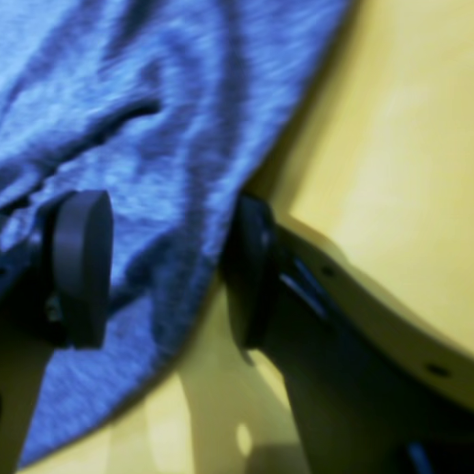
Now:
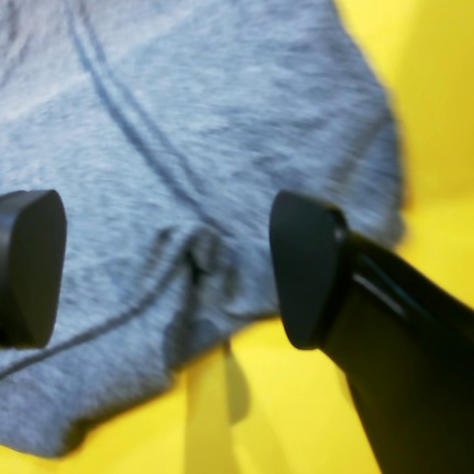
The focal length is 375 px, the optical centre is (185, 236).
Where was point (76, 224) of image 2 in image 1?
[4, 13]
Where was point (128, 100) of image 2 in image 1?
out of view
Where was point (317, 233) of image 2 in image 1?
on the gripper
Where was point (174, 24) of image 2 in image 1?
out of view
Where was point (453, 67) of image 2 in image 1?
out of view
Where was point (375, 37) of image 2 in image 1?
out of view
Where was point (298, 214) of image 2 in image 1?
on the gripper
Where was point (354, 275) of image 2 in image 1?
on the gripper
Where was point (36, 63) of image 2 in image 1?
out of view
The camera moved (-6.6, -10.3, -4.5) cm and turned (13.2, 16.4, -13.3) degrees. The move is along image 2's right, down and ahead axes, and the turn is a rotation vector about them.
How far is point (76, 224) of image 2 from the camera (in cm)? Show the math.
In image 1: (4, 13)
Lens distortion: small
With the camera's turn undone = (4, 13) rotated by (-13.2, -16.4, 13.3) degrees = (-64, 43)
Disparity in y = 43 - 224 = -181 px
Pixels from centre = 43 - 236 = -193 px
Depth = (focal length · move down - pixels from centre · move ahead) / disparity = (375 · (-10.3) - (-193) · (-4.5)) / (-181) = (-3862.5 - 868.5) / (-181) = -4731 / (-181) = 26.1 cm
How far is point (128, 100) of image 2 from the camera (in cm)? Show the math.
In image 1: out of view, so can't triangulate
Depth by eye ≈ 28.3 cm
